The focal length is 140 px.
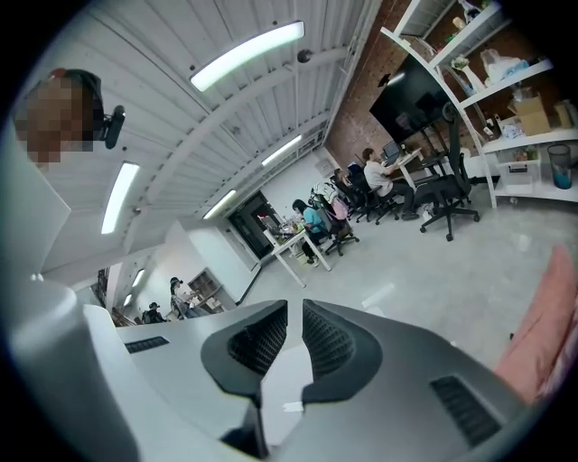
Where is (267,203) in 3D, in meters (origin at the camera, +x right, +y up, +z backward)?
(-0.897, 0.985, -4.846)

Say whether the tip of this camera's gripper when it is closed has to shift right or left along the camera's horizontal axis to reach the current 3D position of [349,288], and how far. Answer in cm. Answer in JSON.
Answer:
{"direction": "right", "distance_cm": 67.6}

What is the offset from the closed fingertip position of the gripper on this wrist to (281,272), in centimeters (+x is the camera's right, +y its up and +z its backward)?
(-28.8, -106.4, -342.4)

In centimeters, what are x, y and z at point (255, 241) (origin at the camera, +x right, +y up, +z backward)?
(-143.8, -42.5, -511.8)

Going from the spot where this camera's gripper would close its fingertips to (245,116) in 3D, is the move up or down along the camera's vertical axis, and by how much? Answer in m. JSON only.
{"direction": "up", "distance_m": 2.091}

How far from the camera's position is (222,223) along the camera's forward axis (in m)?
4.899

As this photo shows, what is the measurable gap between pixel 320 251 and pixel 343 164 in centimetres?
360.9

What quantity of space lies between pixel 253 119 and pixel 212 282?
151.38 inches

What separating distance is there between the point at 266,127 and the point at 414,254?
11.483 feet

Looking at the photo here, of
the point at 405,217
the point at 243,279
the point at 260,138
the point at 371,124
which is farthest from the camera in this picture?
the point at 243,279

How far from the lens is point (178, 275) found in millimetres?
3047

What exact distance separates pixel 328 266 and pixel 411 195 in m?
1.704

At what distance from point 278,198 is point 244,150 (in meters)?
2.228

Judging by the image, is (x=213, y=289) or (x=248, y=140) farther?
(x=213, y=289)

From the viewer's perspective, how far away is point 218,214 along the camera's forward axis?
4.701m

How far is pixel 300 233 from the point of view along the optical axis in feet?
6.493

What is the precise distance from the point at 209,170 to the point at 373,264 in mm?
3536

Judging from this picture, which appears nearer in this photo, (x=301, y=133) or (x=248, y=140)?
(x=248, y=140)

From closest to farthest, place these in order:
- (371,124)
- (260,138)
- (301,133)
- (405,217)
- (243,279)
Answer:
(405,217) < (371,124) < (260,138) < (301,133) < (243,279)

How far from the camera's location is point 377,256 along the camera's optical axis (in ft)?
5.144

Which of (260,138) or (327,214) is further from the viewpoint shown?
(260,138)

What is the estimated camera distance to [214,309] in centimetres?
297.2

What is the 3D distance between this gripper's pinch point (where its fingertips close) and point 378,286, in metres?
1.467

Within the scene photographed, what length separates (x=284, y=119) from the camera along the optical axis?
2.673m

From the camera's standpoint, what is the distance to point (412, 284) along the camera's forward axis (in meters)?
0.898

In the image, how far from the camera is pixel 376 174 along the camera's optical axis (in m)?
1.839

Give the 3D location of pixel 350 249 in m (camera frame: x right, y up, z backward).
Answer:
(1.010, -0.331, -2.226)
